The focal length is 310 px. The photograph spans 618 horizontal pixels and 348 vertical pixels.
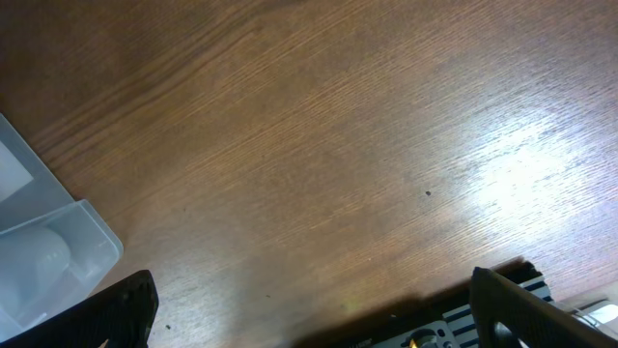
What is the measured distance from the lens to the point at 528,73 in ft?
0.84

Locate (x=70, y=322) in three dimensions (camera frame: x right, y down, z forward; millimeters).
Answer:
(-49, 31, 65)

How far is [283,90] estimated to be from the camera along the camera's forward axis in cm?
27.5

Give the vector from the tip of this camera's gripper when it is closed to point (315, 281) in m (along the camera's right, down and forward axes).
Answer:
(0.010, 0.082, 0.243)

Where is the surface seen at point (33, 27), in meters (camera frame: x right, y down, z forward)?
(-0.238, -0.127, 0.271)

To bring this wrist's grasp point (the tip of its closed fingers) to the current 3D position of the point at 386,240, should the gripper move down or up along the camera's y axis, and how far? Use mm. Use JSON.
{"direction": "down", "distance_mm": 33}

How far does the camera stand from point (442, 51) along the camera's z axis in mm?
256

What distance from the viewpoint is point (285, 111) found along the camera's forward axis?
281 millimetres

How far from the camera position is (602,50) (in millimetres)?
249

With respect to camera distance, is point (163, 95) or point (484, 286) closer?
point (484, 286)

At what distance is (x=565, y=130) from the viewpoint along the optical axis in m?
0.27

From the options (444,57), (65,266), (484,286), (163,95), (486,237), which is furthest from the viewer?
(65,266)

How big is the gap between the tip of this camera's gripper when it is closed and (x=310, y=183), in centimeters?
20.8

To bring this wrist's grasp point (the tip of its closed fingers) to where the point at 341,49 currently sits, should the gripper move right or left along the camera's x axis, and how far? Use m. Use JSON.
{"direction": "right", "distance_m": 0.030}

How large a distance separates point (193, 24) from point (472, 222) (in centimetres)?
31.3

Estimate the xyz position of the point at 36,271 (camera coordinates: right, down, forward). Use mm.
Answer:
(-274, 99, 314)

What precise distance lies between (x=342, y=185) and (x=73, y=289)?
0.31 metres

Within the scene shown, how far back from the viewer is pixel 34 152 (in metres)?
0.31

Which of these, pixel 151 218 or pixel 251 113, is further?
pixel 151 218

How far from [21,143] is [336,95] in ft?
1.02

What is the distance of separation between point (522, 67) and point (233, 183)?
0.895ft

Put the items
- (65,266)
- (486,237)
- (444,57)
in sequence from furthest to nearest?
(65,266) > (486,237) > (444,57)

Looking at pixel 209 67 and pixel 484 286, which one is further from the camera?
pixel 209 67

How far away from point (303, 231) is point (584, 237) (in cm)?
27.3

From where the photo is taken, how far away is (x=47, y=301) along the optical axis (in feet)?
0.94

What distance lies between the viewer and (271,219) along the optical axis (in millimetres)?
316

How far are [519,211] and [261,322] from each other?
296 mm
